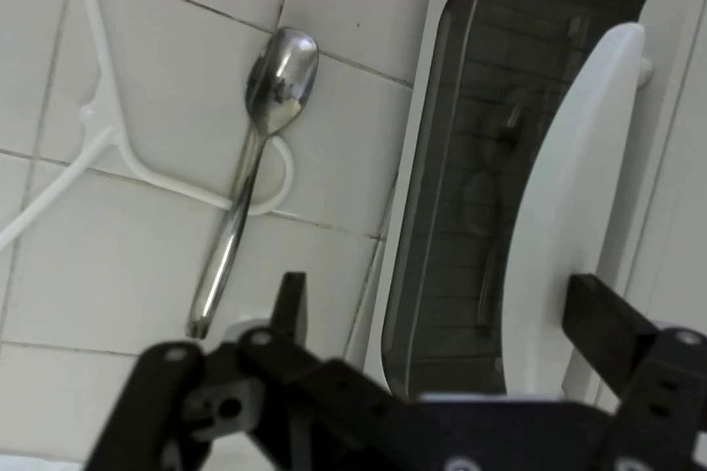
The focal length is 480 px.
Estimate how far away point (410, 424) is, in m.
0.079
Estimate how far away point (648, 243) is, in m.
0.166
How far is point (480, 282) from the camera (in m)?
0.384
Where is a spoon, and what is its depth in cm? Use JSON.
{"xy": [283, 74], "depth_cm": 28.2}
